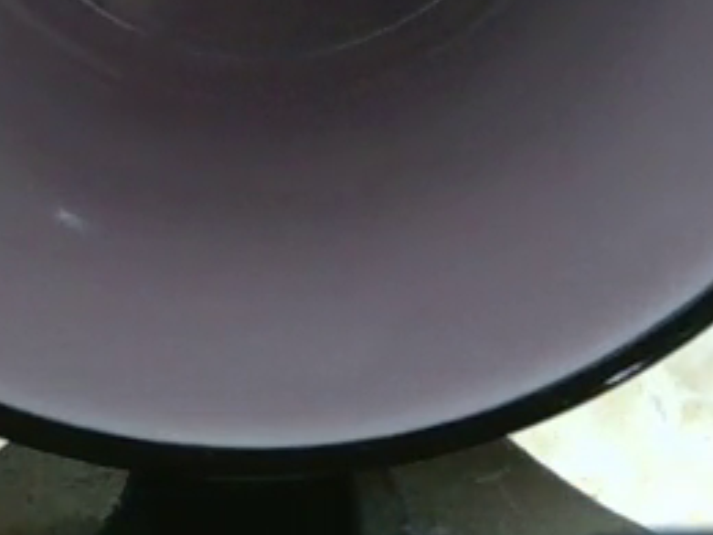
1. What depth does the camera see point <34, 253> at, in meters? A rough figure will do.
0.09m.
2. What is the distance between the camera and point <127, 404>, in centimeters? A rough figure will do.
8cm.
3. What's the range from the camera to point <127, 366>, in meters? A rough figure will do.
0.09m.
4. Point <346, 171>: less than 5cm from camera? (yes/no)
No.
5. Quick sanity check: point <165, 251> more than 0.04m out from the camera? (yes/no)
Yes.
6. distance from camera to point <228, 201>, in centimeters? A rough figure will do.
11cm.
